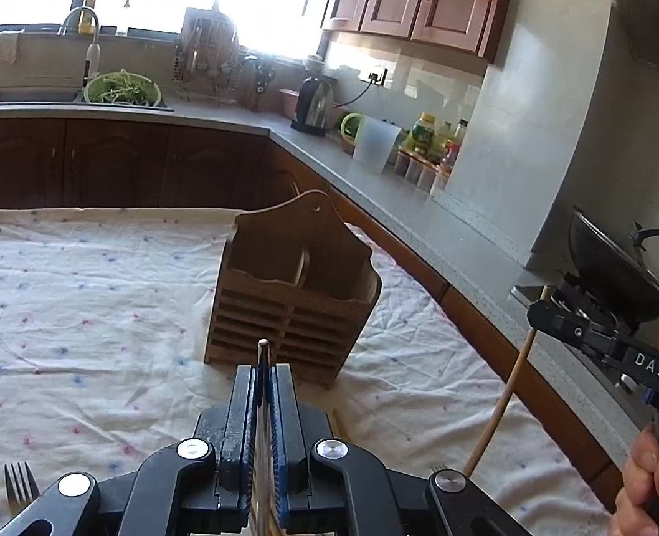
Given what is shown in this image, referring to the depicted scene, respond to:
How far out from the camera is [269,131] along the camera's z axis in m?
1.323

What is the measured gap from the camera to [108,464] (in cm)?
23.7

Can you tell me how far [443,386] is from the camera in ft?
1.561

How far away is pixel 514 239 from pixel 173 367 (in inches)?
34.36

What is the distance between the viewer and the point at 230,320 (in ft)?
1.156

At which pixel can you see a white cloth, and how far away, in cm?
(28,305), 33.1 cm

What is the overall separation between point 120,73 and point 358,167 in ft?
3.299

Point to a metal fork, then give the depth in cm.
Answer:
(22,483), 17.9 cm

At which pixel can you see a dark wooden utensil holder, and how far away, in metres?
(295, 293), 0.342 metres

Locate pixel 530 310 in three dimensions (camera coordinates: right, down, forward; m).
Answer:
(0.133, 0.026, 0.227)

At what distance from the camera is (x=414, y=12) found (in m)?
1.064

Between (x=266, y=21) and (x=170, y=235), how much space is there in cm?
173.3

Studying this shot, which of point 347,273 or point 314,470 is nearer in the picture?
point 314,470

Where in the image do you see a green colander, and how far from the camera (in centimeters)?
(123,88), 120.0 centimeters

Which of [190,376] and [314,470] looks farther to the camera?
[190,376]

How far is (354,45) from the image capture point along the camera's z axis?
1.779m

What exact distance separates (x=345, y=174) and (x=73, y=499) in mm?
1030

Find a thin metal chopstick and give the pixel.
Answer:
[263, 467]

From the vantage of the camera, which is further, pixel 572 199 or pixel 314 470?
pixel 572 199

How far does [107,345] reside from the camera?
0.339 m

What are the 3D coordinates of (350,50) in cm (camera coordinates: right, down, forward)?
(15.8, -114.6, 181.2)

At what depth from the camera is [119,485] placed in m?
0.059
